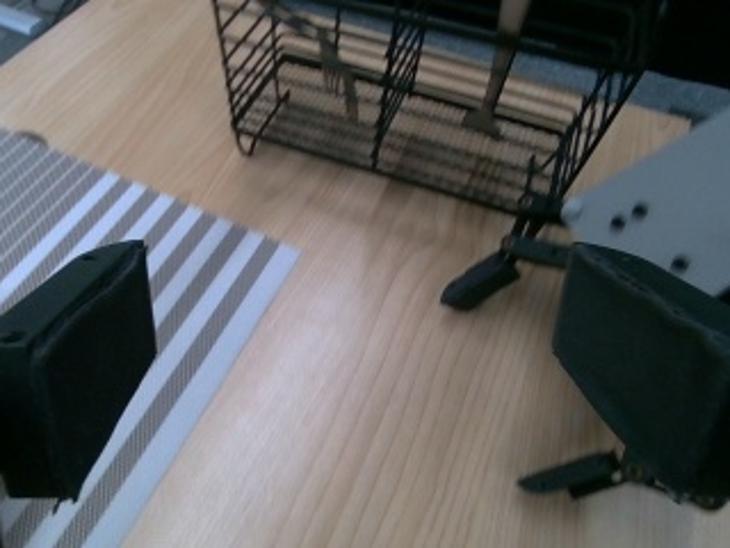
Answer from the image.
Tell me the distance between the camera and the spot at pixel x=728, y=181. Roughly is fine. ~6 inches
Which is farther from the spot the photo was taken from, the spot at pixel x=74, y=135 or the spot at pixel x=591, y=439? The spot at pixel x=74, y=135
Compare the spot at pixel x=680, y=259 with the spot at pixel x=295, y=302: which one is closer to the camera? The spot at pixel x=680, y=259
Is the spot at pixel x=455, y=403 out past 4 inches from the camera? Return a boolean. True
If I'm looking through this camera, how far away is the spot at pixel x=414, y=437? Roughly is fine. ~10 inches
How distant is the spot at pixel x=591, y=439 from the spot at pixel x=680, y=259? Roughly is fine. ~5 inches
